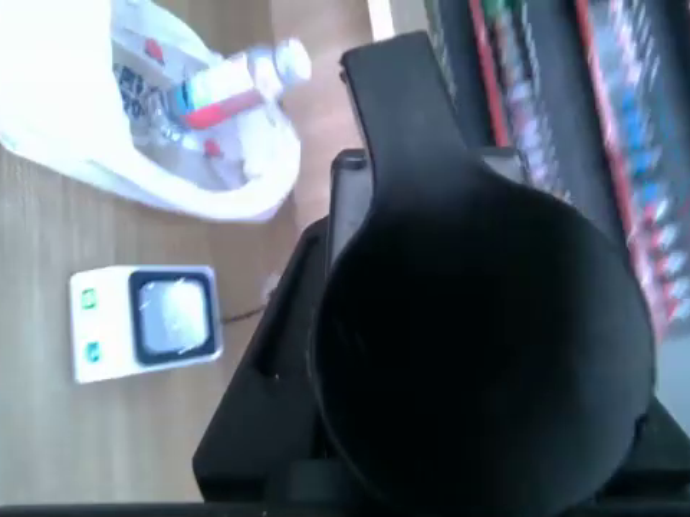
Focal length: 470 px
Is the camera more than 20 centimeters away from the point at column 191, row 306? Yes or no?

Yes.

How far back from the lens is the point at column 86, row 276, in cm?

41.8 centimeters.

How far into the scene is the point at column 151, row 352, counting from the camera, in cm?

44.3 centimeters.

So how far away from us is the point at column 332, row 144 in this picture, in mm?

700 millimeters.

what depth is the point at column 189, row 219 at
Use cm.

55.2 centimeters.

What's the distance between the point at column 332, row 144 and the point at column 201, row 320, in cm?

33.9 centimeters.

